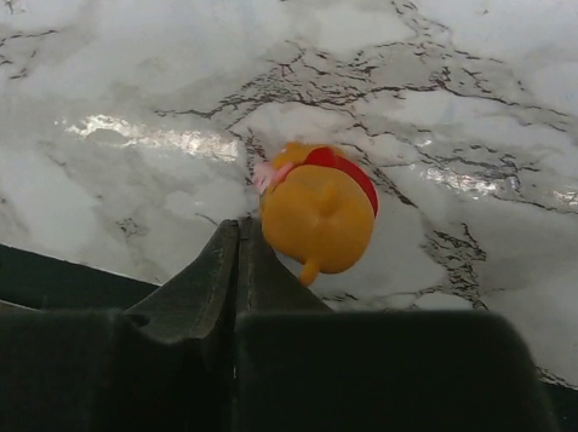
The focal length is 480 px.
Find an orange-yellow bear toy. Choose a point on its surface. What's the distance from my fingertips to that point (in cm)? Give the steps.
Where the fingertips would meet: at (242, 233), depth ≈ 14.9 cm
Orange-yellow bear toy: at (319, 199), depth ≈ 11.6 cm
Forward = object depth - fingertip depth = 11.6 - 14.9 = -3.3 cm
Right of the fingertips ≈ 2.0 cm
Down from the fingertips ≈ -1.3 cm
Total distance = sqrt(forward^2 + right^2 + down^2) = sqrt((-3.3)^2 + 2.0^2 + (-1.3)^2) = 4.1 cm
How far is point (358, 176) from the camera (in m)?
0.131
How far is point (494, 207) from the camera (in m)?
0.136
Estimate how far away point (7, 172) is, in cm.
16.6
